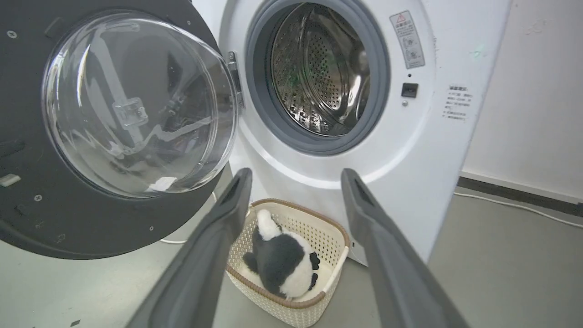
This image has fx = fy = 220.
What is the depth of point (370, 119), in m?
0.41
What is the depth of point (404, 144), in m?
0.39
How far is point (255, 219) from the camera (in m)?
0.66
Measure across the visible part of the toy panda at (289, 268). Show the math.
Physical size ~ 20.3 cm
Edges: (251, 239), (313, 287)
Apparent size = sqrt((313 - 251)**2 + (287 - 239)**2) = 78 px
